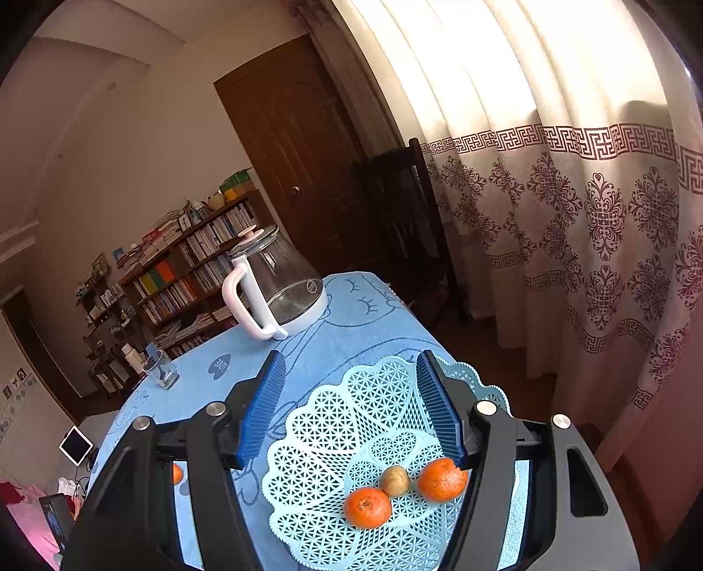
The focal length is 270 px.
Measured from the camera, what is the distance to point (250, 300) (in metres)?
0.43

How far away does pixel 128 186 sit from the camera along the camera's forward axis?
168.7cm

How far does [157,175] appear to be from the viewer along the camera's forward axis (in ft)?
5.55

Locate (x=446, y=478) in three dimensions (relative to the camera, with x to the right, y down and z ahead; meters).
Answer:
(0.071, 0.138, 0.150)

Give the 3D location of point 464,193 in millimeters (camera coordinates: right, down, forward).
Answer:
(437, -356, 918)

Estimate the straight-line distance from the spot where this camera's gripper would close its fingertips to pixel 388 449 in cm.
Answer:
15.7

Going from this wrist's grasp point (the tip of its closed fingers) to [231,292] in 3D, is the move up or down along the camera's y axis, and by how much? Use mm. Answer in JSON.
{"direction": "up", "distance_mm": 28}

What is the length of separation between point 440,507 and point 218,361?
502mm

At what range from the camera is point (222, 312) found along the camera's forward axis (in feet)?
6.71

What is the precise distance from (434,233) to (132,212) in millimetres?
2458

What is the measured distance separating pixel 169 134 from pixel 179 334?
1766 millimetres

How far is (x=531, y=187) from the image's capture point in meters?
0.50

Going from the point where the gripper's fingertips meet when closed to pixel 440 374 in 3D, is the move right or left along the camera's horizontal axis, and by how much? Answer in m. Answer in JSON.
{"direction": "right", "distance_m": 0.033}

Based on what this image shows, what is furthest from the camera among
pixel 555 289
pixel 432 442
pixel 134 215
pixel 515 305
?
pixel 134 215

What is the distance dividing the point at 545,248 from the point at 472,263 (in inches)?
18.61

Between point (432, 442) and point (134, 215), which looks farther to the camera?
point (134, 215)

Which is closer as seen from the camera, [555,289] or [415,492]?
[415,492]

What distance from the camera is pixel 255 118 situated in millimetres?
1633

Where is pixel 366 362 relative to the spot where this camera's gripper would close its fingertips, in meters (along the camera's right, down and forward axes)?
(0.022, 0.061, 0.214)

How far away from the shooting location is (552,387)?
0.68 m

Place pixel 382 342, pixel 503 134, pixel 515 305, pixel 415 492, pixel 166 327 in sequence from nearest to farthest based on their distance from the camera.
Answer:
pixel 415 492 → pixel 382 342 → pixel 503 134 → pixel 515 305 → pixel 166 327

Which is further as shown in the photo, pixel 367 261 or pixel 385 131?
pixel 367 261

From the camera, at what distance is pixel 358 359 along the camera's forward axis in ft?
1.16

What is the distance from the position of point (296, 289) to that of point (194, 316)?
7.061 feet

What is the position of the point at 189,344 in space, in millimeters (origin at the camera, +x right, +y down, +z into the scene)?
(-1465, 524, 2136)

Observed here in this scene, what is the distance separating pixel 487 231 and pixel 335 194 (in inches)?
54.27

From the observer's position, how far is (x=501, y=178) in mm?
649
